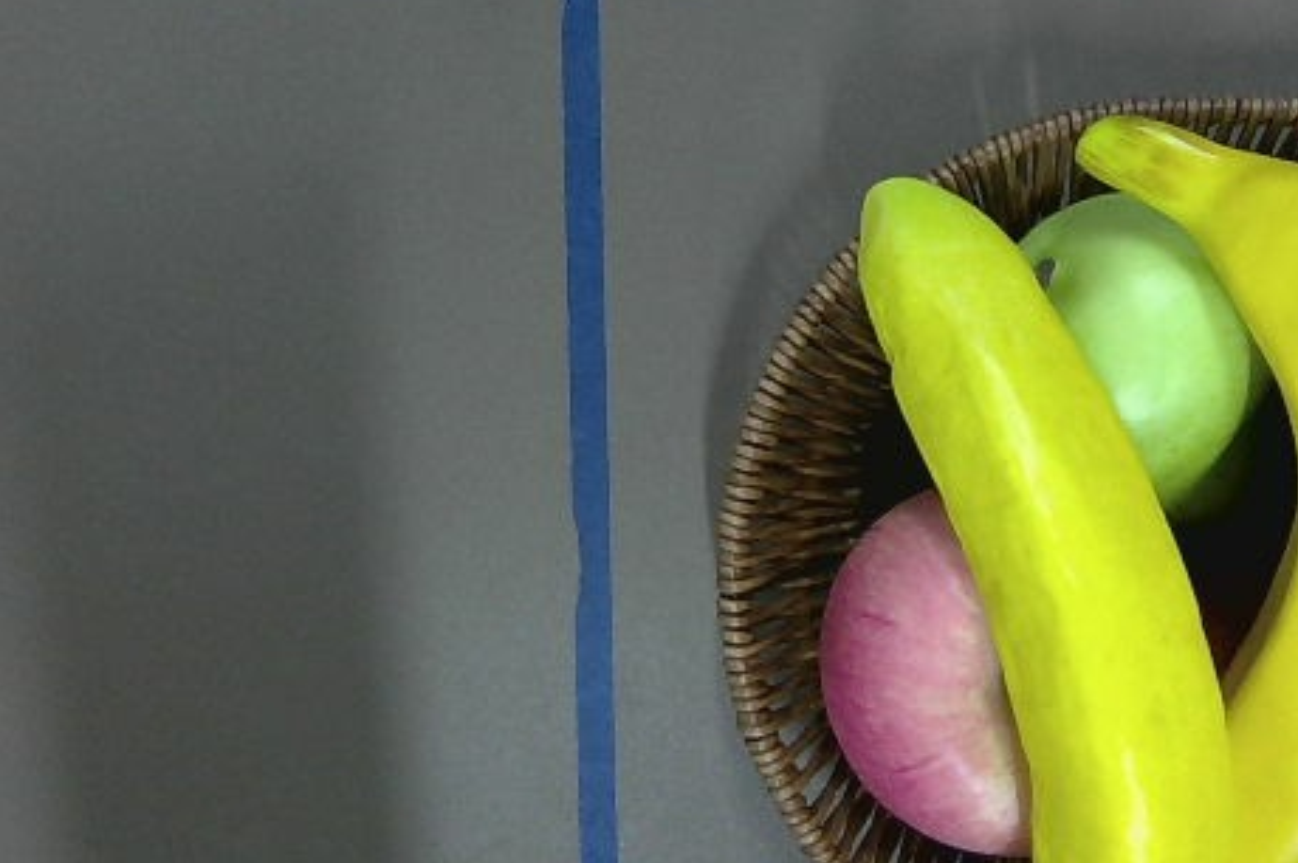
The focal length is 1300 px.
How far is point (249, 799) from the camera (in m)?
0.35
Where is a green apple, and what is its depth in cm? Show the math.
Location: (1155, 322)
Edges: (1085, 199), (1238, 478)
Apparent size = sqrt((1238 - 1085)**2 + (478 - 199)**2) = 318 px
Real size ~ 7.3 cm
Depth = focal length * real size / apparent size = 1300 * 7.3 / 318 = 29.8 cm
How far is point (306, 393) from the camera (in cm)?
34.5
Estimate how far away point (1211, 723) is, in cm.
24.6
